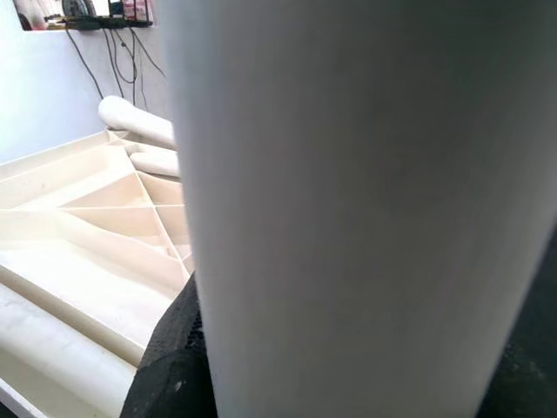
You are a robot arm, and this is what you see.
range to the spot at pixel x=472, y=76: 4.1 centimetres
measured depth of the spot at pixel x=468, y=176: 4.5 centimetres
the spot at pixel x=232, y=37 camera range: 4.2 centimetres
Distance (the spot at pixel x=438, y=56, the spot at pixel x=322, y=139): 1.6 centimetres
